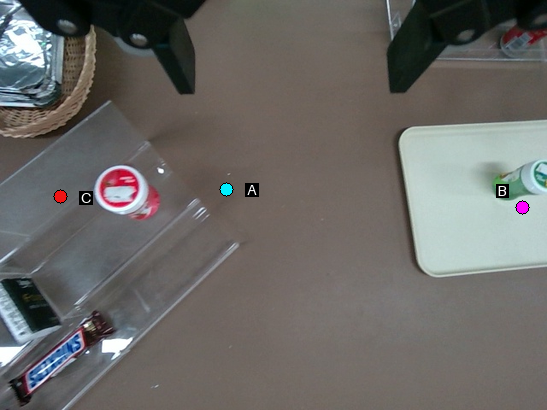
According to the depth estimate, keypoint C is 421mm from the camera.
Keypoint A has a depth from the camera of 552mm.
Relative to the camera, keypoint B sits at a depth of 589mm.
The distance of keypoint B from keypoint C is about 746mm.
